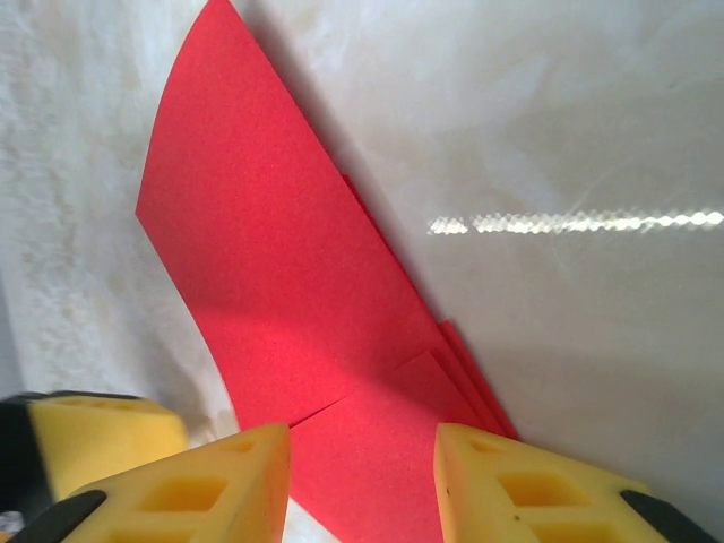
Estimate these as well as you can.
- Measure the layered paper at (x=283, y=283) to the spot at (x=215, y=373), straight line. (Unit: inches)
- Roughly 3 inches.
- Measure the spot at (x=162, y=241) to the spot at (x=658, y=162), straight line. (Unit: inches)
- Roughly 6 inches.
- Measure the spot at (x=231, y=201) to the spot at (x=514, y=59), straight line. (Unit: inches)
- Roughly 3 inches.
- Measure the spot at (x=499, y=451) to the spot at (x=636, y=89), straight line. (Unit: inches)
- Roughly 2 inches.
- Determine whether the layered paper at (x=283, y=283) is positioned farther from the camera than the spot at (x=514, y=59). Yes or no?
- Yes
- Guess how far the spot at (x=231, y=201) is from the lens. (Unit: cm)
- The camera is 13 centimetres from the spot at (x=231, y=201).
